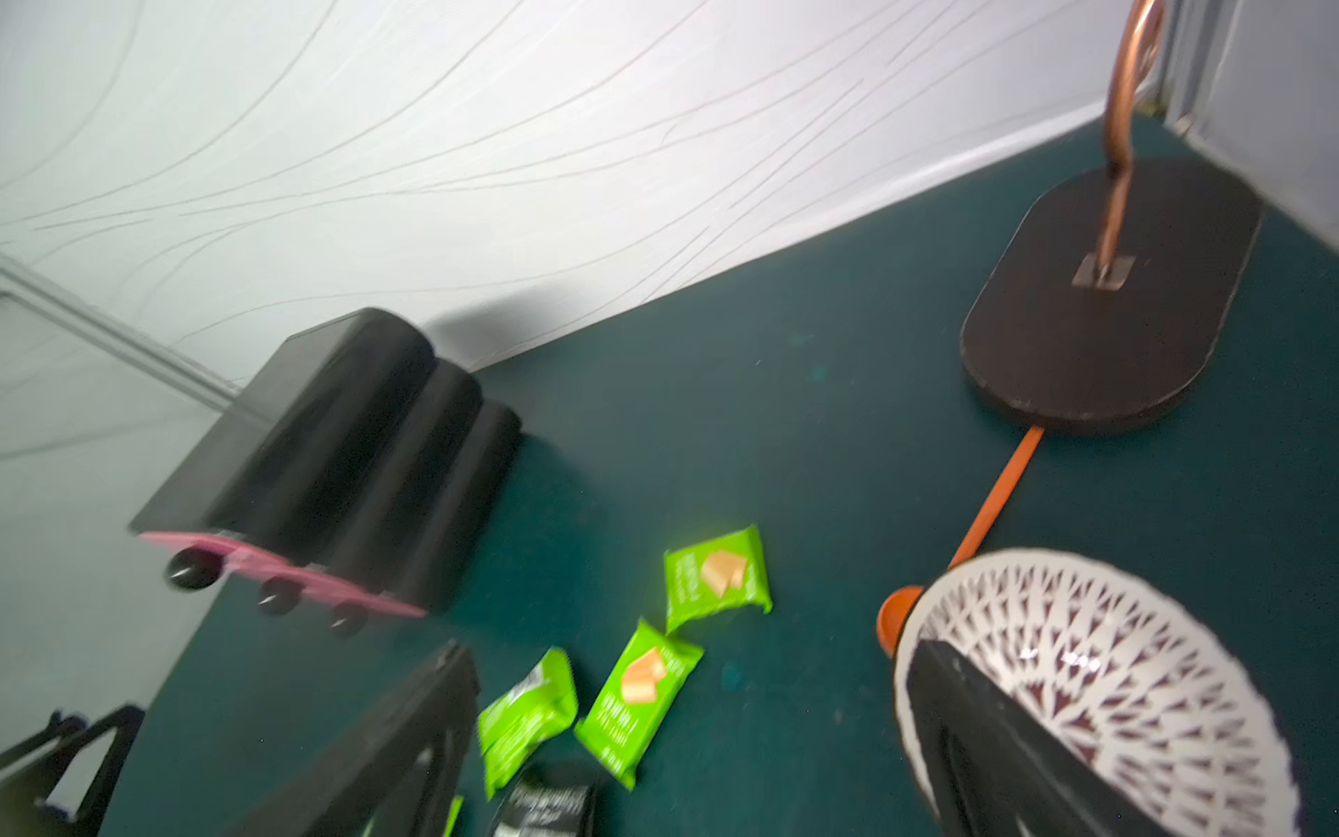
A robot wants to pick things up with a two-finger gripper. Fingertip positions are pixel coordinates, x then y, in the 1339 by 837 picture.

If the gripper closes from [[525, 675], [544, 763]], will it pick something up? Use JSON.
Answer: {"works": true}

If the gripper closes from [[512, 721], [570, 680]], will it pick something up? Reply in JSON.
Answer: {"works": false, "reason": "too_narrow"}

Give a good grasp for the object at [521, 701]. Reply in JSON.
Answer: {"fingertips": [[490, 736], [589, 670]]}

